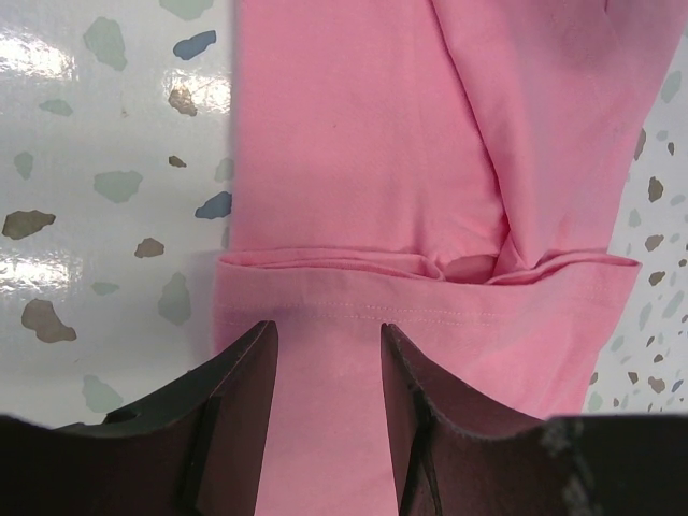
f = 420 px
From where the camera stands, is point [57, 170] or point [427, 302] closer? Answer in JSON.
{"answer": "point [57, 170]"}
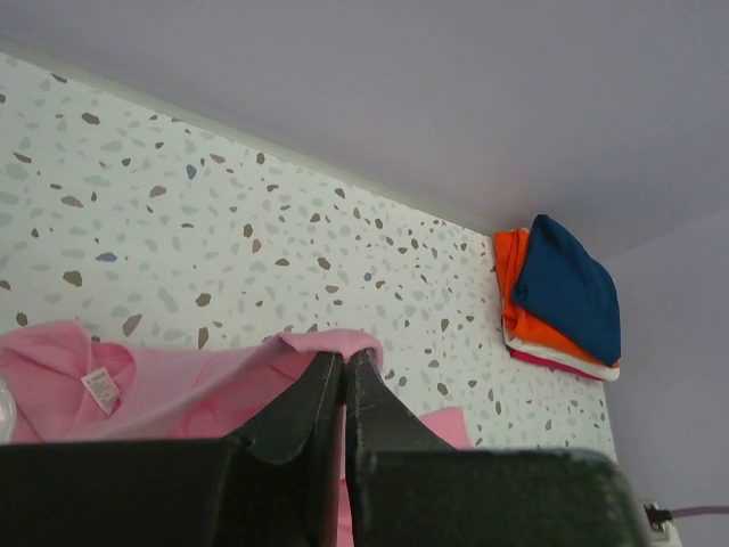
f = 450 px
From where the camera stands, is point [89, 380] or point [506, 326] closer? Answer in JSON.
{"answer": "point [89, 380]"}
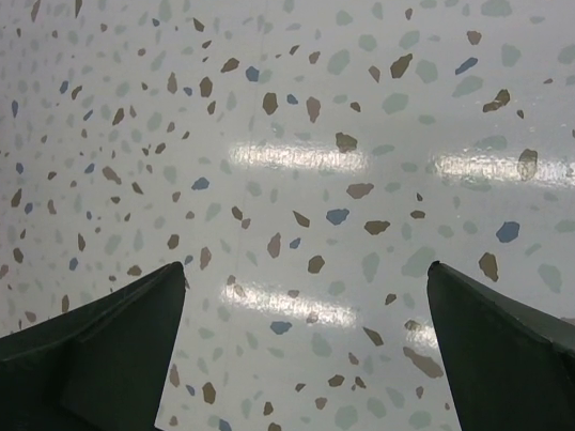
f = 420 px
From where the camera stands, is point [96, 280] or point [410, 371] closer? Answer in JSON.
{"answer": "point [410, 371]"}
